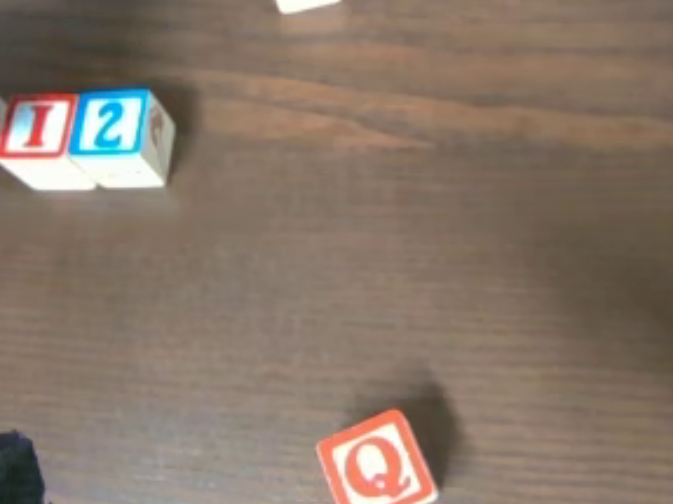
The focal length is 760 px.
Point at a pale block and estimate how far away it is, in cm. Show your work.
Location: (41, 113)
Endpoints: (45, 94), (45, 191)
Size in the image = 191 - 94 = 97 px
Actual size ~ 3.9 cm
Distance from the camera = focal length * actual size / size in the image = 760 * 3.9 / 97 = 30.6 cm
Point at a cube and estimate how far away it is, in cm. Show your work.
Location: (123, 125)
Endpoints: (73, 139), (174, 139)
Size in the image = 174 - 73 = 101 px
Actual size ~ 3.9 cm
Distance from the camera = focal length * actual size / size in the image = 760 * 3.9 / 101 = 29.3 cm
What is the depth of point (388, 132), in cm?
32.1
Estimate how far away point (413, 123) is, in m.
0.321
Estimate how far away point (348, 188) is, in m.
0.312
